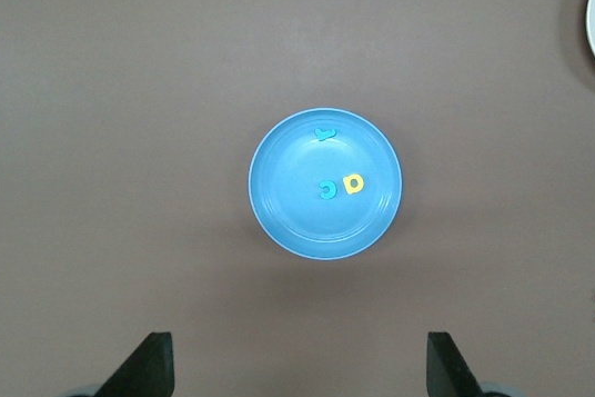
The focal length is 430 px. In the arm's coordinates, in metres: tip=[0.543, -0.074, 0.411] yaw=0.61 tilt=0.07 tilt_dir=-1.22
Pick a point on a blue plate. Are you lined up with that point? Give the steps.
Blue plate: at (323, 174)
Spot straight below the gripper: (326, 176)
Error right in the image ~ -0.004 m
Error up in the image ~ 0.003 m
Image right, in the arm's axes = (cos(yaw), sin(yaw)) = (cos(0.61), sin(0.61)) = (0.820, 0.573)
Image up, in the arm's axes = (-sin(yaw), cos(yaw)) = (-0.573, 0.820)
Move = error right * image right + error up * image up = -0.004 * (0.820, 0.573) + 0.003 * (-0.573, 0.820) = (-0.005, 0.000) m
Goal = tip + move = (0.543, -0.074) + (-0.005, 0.000) = (0.538, -0.074) m
Length of the move = sqrt((-0.005)**2 + 0.000**2) = 0.005 m
Lined up (within 0.02 m)? 0.005 < 0.02, so yes
